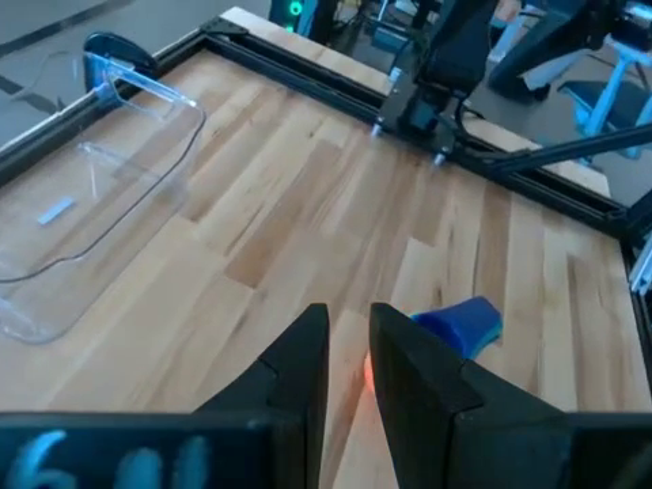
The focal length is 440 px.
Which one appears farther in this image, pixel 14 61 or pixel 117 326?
pixel 14 61

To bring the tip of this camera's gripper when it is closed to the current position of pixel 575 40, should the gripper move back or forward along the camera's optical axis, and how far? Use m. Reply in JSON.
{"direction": "forward", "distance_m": 0.209}

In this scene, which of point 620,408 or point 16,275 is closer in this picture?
point 16,275

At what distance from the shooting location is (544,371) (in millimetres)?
482

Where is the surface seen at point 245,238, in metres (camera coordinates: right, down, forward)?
(-0.089, -0.007, 0.480)

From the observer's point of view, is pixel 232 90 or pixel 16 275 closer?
pixel 16 275

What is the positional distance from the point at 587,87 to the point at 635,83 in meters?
0.330

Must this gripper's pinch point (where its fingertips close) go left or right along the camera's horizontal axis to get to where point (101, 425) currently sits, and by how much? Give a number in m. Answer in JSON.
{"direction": "left", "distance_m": 0.025}

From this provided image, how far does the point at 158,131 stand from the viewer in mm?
549

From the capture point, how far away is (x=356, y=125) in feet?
2.268

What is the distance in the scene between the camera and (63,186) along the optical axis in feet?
1.480

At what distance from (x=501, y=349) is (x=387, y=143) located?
1.154 ft

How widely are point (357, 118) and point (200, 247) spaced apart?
1.219 ft

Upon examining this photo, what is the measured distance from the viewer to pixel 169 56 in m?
0.631

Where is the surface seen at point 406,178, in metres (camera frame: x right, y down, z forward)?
(0.116, -0.095, 0.641)

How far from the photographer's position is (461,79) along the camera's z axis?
0.608 m

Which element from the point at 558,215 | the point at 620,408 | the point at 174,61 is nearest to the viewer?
the point at 620,408

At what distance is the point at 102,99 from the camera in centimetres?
54.0

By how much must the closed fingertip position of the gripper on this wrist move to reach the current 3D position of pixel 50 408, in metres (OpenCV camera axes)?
(-0.213, 0.103, 0.210)

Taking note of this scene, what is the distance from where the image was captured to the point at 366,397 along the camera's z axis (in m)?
0.401

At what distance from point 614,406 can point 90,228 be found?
581 mm

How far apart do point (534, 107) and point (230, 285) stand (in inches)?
114.56

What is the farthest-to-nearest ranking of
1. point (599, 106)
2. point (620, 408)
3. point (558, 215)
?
point (599, 106) > point (558, 215) > point (620, 408)

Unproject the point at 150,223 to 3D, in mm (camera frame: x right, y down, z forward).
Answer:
(-185, -22, 455)

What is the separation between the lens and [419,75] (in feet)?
2.077

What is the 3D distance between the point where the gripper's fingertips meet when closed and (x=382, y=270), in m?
0.403

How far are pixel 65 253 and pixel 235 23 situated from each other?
1.719 ft
